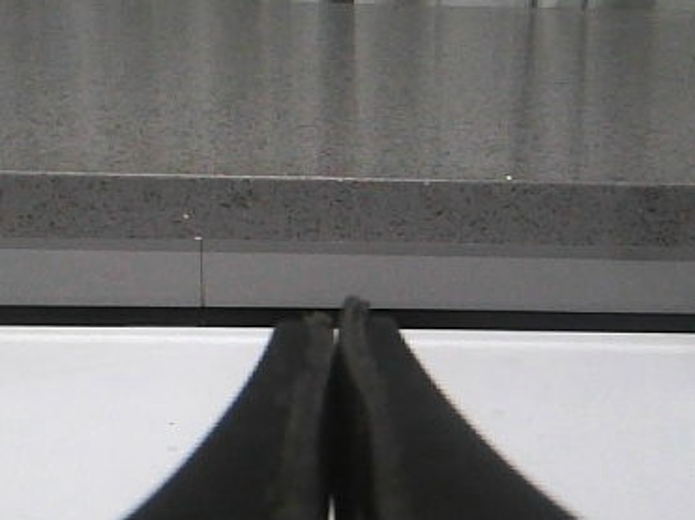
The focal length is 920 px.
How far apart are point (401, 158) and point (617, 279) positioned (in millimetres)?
146

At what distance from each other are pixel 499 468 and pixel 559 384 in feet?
1.443

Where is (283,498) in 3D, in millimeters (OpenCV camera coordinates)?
(-5, 20, 79)

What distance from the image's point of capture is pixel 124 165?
1.716 ft

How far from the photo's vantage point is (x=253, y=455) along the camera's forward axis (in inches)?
3.44

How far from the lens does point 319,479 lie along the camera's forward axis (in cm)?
8.8

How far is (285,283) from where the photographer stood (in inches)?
21.60

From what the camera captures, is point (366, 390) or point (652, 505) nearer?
point (366, 390)

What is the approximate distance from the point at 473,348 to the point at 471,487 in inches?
18.27

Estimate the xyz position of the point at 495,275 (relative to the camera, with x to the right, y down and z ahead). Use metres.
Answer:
(0.088, 0.009, 0.550)

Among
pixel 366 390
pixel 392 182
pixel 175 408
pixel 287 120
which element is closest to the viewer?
pixel 366 390

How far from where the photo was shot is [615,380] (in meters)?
0.515

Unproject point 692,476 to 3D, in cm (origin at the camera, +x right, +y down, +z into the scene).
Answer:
(15.9, 9.9, 44.2)

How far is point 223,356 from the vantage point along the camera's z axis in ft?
1.722

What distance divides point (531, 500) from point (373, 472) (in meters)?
0.014

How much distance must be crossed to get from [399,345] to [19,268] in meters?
0.470

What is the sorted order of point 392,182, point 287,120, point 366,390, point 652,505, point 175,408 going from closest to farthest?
point 366,390 < point 652,505 < point 175,408 < point 392,182 < point 287,120

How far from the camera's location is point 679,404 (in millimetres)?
496

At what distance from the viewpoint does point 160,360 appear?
518 mm

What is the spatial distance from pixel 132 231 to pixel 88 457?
136mm

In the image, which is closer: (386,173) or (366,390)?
(366,390)

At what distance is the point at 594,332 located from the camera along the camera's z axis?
572 millimetres

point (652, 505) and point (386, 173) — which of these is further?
point (386, 173)
